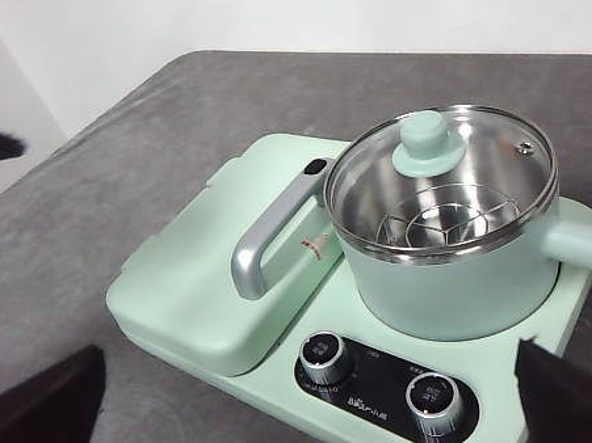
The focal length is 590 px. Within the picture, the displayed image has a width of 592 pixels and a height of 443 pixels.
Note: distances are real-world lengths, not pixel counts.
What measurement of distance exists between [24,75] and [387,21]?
1.01 meters

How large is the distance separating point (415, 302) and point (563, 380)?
11.51 inches

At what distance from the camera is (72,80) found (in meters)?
1.42

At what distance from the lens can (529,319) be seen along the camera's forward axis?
1.316 ft

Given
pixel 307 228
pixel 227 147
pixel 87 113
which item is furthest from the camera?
pixel 87 113

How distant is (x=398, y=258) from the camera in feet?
1.21

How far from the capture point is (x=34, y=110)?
4.870 feet

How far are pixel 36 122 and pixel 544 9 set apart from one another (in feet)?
4.03

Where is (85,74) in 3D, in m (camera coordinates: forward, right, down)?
(1.369, -0.479, -0.338)

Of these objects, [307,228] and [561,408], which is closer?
[561,408]

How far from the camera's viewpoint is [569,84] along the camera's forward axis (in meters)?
0.68

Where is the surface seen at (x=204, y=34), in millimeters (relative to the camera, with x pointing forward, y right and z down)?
(1066, -164, -335)

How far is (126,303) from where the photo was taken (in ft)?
1.63

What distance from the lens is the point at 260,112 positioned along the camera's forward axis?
2.814 ft

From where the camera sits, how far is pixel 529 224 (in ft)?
1.17

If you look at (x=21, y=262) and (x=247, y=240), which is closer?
(x=247, y=240)

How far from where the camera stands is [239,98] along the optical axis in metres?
0.91

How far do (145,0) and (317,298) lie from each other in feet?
2.69

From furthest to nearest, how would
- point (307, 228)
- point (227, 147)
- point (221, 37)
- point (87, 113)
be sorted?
point (87, 113) > point (221, 37) > point (227, 147) > point (307, 228)

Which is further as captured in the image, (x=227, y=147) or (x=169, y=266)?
(x=227, y=147)

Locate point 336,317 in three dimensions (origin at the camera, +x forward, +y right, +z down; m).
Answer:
(0.455, 0.031, 0.074)

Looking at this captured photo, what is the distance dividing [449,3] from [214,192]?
43.1 cm

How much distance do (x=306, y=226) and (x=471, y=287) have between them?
15.4 cm
